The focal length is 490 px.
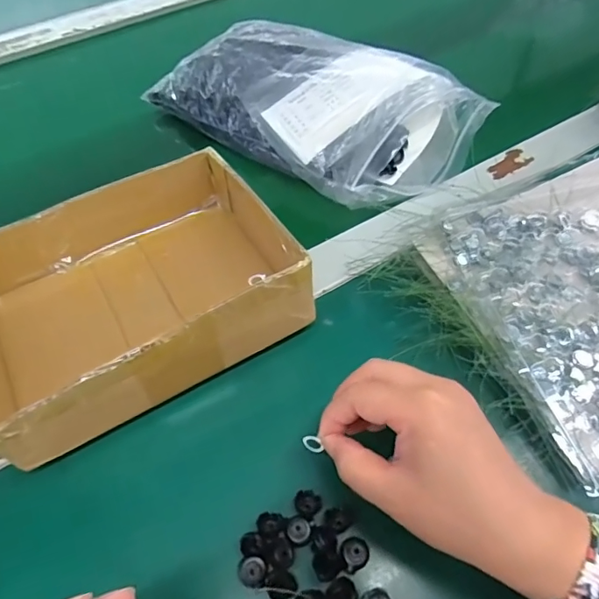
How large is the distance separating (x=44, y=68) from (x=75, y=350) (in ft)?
1.330

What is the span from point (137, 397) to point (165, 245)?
14.3 centimetres

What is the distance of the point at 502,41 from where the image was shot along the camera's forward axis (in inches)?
41.90

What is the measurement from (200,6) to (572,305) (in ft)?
1.876

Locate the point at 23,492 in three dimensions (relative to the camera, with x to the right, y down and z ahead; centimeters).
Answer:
(-17.4, 12.2, 30.8)

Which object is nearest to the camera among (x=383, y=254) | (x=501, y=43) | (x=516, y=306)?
(x=516, y=306)

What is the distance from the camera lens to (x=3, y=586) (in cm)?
29.7

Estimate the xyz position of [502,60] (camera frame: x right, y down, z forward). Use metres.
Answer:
(0.454, -0.534, 1.093)

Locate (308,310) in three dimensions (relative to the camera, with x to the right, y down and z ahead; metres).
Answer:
(0.006, 0.007, 0.329)

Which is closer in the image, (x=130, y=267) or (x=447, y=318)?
(x=447, y=318)

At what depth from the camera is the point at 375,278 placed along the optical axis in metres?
0.358

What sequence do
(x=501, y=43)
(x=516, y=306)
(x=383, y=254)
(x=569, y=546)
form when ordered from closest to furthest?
(x=569, y=546) → (x=516, y=306) → (x=383, y=254) → (x=501, y=43)

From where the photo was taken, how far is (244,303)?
0.289m

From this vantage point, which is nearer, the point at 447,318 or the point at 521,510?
the point at 521,510

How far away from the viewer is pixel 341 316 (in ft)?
1.172

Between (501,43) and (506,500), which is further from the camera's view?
(501,43)

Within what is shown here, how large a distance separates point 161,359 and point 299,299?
9.2 cm

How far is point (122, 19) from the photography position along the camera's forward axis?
0.594m

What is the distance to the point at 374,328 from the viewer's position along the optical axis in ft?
1.159

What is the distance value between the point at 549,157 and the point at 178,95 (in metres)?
0.349

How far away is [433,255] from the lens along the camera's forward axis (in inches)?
13.81

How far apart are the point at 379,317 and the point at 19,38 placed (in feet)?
1.786

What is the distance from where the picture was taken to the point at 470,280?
346 mm
